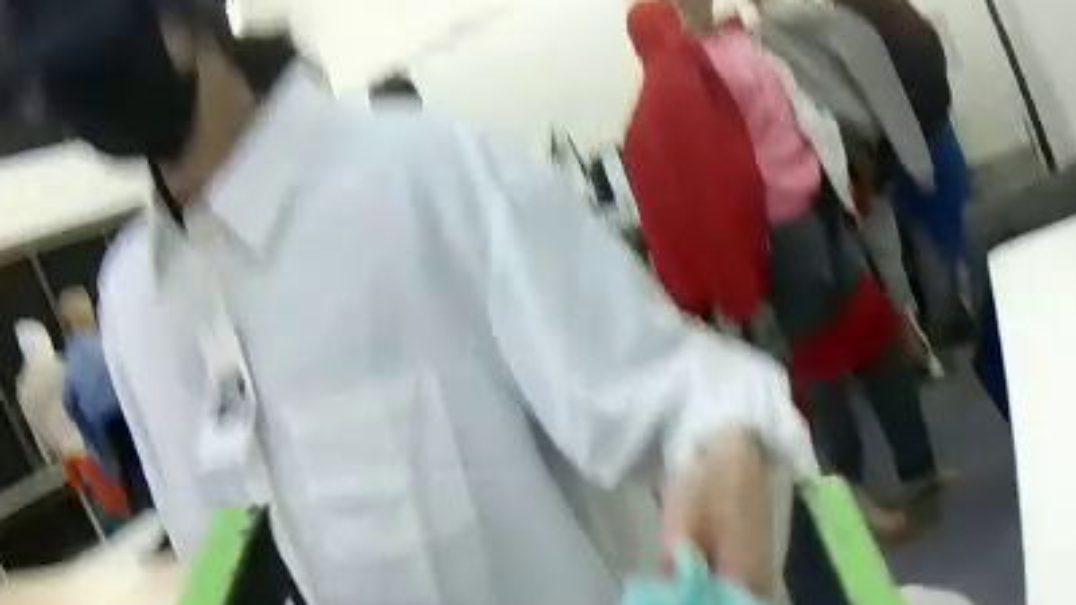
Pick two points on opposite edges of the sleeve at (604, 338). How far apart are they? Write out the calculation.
Physical span ≈ 12.8 cm
Endpoints: (536, 418), (651, 283)
Apparent span = √((651 − 536)² + (418 − 283)²) = 177 px
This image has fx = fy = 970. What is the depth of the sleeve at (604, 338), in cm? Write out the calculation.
Depth = focal length × physical span / apparent span = 970 × 12.8 / 177 = 70.1 cm
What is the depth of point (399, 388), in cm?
69.1
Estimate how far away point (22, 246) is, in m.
6.476
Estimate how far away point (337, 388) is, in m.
0.699
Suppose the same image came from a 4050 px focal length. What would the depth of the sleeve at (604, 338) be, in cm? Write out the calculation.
Depth = focal length × physical span / apparent span = 4050 × 12.8 / 177 = 292.9 cm
